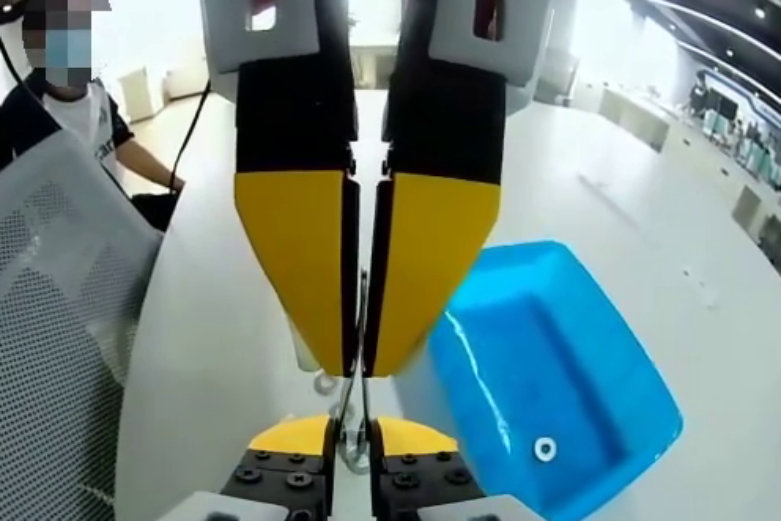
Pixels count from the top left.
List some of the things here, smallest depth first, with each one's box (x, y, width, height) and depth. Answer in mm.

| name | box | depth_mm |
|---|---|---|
| white ring | [534, 436, 23, 27] | 152 |
| white ring | [313, 371, 26, 24] | 193 |

